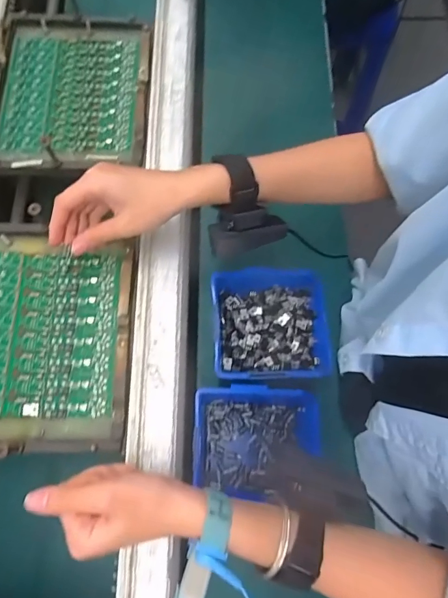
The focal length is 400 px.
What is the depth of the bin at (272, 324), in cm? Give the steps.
Edges: (214, 323), (327, 324)
Real span ≈ 13.1 cm
Apparent span = √((327 - 214)² + (324 - 323)²) = 113 px
Depth = focal length × real span / apparent span = 400 × 13.1 / 113 = 46.4 cm
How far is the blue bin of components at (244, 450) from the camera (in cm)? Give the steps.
Edges: (192, 442), (320, 442)
Real span ≈ 13.7 cm
Apparent span = 320 - 192 = 128 px
Depth = focal length × real span / apparent span = 400 × 13.7 / 128 = 42.8 cm
